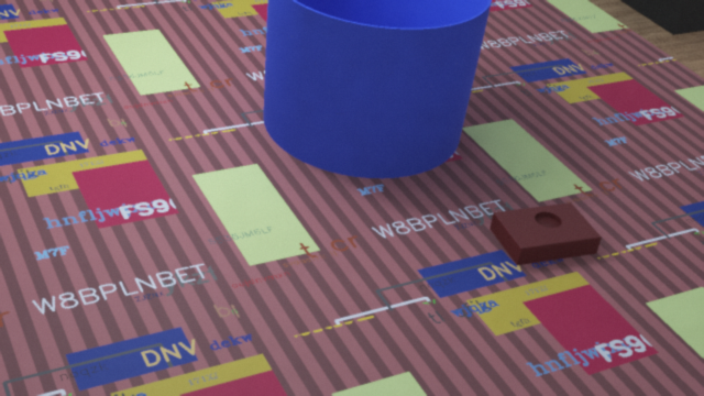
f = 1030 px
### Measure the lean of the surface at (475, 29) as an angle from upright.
2 degrees.

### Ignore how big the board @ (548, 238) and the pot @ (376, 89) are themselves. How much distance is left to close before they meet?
10 centimetres.

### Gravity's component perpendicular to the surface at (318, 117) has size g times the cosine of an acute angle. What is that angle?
88 degrees.

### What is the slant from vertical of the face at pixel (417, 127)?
2 degrees.

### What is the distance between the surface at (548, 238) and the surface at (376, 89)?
20 centimetres.

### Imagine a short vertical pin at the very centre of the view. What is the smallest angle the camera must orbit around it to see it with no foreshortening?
34 degrees.

